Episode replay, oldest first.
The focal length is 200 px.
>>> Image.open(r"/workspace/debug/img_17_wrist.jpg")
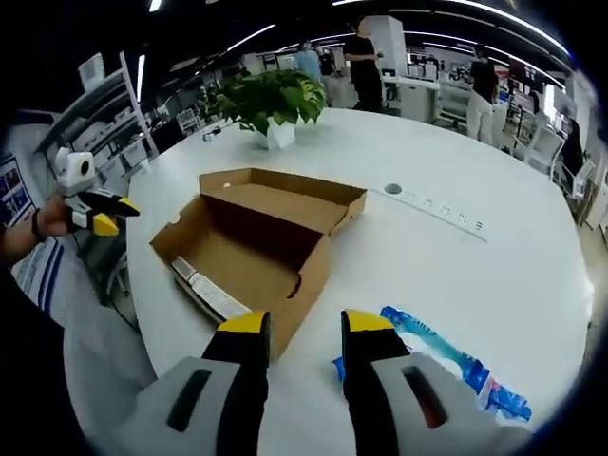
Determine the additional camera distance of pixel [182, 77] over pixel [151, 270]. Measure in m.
3.481m

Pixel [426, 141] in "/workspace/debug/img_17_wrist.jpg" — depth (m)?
0.559m

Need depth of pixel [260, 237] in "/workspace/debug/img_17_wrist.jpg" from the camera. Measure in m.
0.334m

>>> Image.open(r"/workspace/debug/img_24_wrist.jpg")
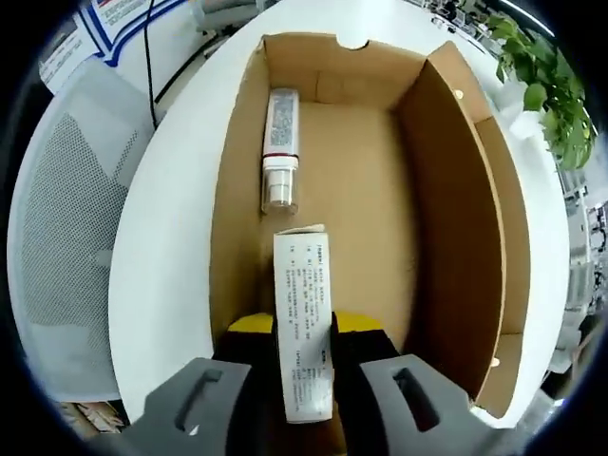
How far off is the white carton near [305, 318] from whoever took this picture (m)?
0.090m

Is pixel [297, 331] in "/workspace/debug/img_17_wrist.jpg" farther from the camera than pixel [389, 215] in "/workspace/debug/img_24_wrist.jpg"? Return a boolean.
true

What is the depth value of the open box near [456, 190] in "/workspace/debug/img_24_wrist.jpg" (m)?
0.116m

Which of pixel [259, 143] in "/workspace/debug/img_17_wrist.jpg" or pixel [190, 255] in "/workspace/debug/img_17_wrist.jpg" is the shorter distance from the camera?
pixel [190, 255] in "/workspace/debug/img_17_wrist.jpg"

